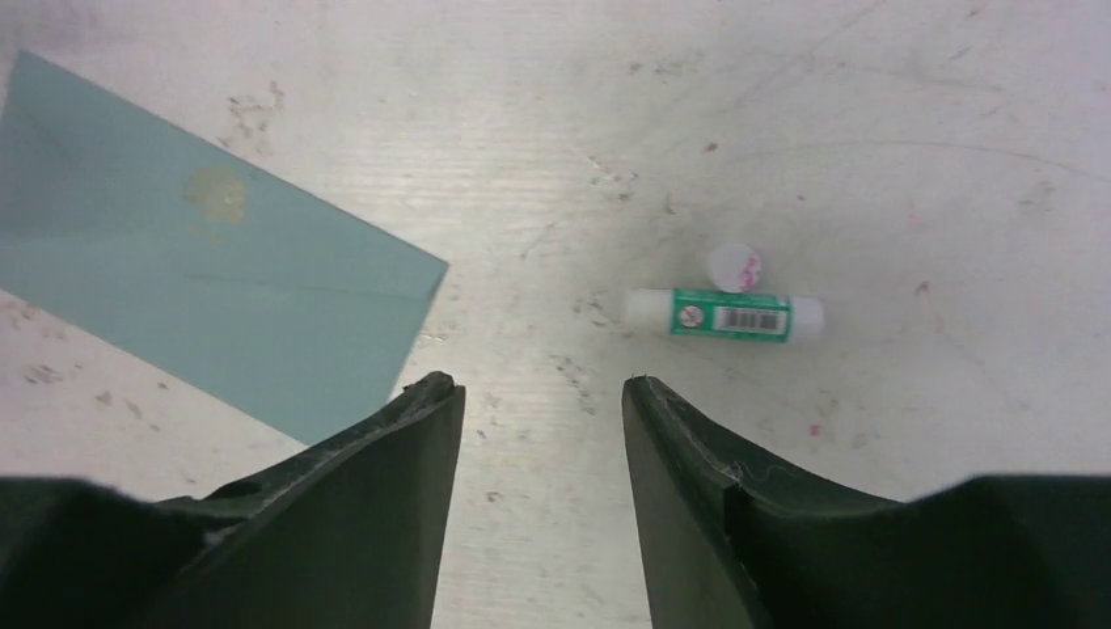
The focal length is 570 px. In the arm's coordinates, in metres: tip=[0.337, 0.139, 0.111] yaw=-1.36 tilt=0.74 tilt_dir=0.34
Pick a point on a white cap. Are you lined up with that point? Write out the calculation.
White cap: at (734, 265)
Where the gripper would land if lowered vertically: (571, 321)
Gap right in the picture ≈ 0.066 m
Gap up in the picture ≈ 0.027 m
Picture right, in the arm's axes = (cos(yaw), sin(yaw)) = (cos(-1.36), sin(-1.36)) = (0.209, -0.978)
Picture up, in the arm's axes = (-sin(yaw), cos(yaw)) = (0.978, 0.209)
Move = gap right × picture right + gap up × picture up = 0.066 × (0.209, -0.978) + 0.027 × (0.978, 0.209) = (0.040, -0.059) m
Goal = tip + move = (0.337, 0.139) + (0.040, -0.059) = (0.377, 0.080) m
Length of the move = √(0.040² + (-0.059)²) = 0.071 m
Lined up (within 0.02 m)? 0.071 ≥ 0.02, so no
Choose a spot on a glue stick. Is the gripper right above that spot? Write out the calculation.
Glue stick: at (684, 311)
Where the gripper would land if lowered vertically: (571, 321)
Gap right in the picture ≈ 0.047 m
Gap up in the picture ≈ 0.007 m
Picture right, in the arm's axes = (cos(yaw), sin(yaw)) = (cos(-1.36), sin(-1.36)) = (0.209, -0.978)
Picture up, in the arm's axes = (-sin(yaw), cos(yaw)) = (0.978, 0.209)
Move = gap right × picture right + gap up × picture up = 0.047 × (0.209, -0.978) + 0.007 × (0.978, 0.209) = (0.017, -0.045) m
Goal = tip + move = (0.337, 0.139) + (0.017, -0.045) = (0.354, 0.094) m
Length of the move = √(0.017² + (-0.045)²) = 0.048 m
Lined up (within 0.02 m)? 0.048 ≥ 0.02, so no
